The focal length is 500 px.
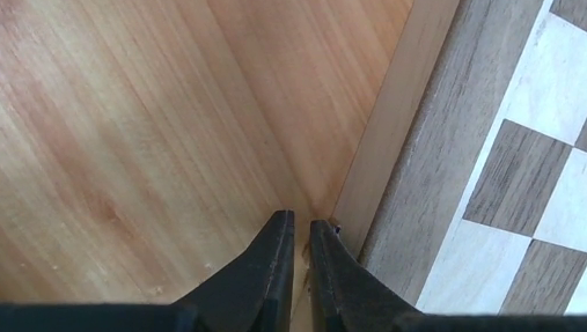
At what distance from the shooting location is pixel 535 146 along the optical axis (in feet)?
0.49

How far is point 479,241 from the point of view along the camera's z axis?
0.502 feet

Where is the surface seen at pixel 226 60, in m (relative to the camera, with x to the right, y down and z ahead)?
(-0.018, -0.028, 0.132)

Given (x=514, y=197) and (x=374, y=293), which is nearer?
(x=374, y=293)

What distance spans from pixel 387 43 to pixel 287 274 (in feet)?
0.24

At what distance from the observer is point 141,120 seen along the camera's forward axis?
0.13 meters

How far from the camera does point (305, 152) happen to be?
148 mm

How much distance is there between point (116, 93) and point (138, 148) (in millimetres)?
15

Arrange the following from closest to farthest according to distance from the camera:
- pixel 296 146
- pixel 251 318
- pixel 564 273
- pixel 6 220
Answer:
pixel 251 318
pixel 6 220
pixel 296 146
pixel 564 273

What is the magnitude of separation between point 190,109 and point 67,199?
39mm

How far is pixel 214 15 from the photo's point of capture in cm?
12.8

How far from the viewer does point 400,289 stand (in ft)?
0.49

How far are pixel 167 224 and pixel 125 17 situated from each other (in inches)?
2.20

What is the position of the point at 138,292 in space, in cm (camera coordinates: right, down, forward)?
(-4.4, 3.6, 14.3)

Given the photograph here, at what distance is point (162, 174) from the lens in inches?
5.33

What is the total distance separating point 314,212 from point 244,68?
49 millimetres

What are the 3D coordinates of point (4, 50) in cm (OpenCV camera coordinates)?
(-6.6, -2.6, 11.4)

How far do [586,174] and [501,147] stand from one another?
0.04 meters

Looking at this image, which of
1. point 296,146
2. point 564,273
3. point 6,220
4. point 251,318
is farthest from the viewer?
point 564,273

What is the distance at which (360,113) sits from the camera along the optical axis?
15.1 cm

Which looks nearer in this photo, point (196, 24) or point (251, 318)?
point (251, 318)

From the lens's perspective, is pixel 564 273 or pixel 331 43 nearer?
pixel 331 43

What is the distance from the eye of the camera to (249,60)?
0.442ft
